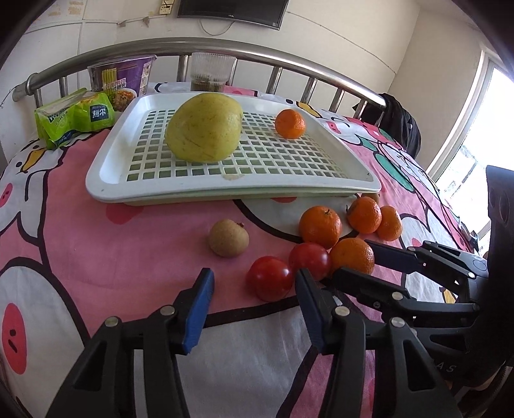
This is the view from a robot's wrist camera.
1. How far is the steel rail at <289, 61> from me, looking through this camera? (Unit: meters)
It's roughly 0.452 m from the lens.
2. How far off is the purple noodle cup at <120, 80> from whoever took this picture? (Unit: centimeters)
Close to 19.9 cm.
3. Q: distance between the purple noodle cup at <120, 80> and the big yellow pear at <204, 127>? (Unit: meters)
Around 0.236 m, point to point.
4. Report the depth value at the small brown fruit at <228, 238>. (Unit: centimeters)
It's about 12.8 cm away.
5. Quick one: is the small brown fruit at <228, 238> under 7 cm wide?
yes
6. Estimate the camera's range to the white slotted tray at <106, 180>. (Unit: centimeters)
11.9 cm from the camera.
